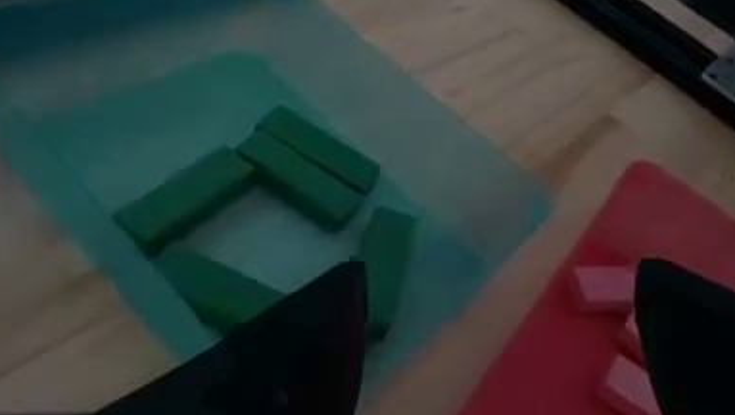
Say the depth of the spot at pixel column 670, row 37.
24.0 inches

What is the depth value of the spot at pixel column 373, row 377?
12.3 inches

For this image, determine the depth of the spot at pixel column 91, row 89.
15.2 inches

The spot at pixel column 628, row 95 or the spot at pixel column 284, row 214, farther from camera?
the spot at pixel column 628, row 95

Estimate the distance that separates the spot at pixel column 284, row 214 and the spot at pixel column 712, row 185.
14.1 inches

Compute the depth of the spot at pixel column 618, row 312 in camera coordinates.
14.6 inches

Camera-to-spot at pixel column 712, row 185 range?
19.3 inches

